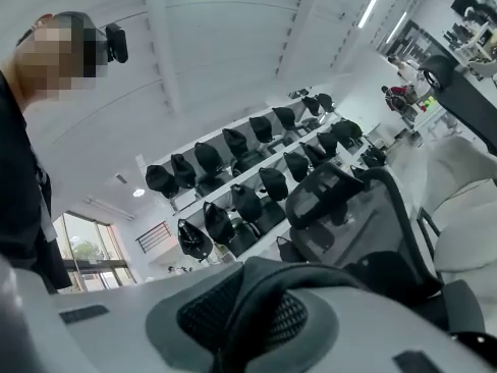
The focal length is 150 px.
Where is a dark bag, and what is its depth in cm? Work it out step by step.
Position in the image: (247, 204)
Endpoints: (234, 184), (257, 218)
Apparent size = sqrt((257 - 234)^2 + (218 - 184)^2) = 41 px
Physical size: about 25.6 cm
Distance from the camera = focal length * physical size / apparent size = 150 * 25.6 / 41 = 93.7 cm
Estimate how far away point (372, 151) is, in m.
1.39
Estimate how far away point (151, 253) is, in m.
5.36
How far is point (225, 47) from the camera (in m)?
1.52
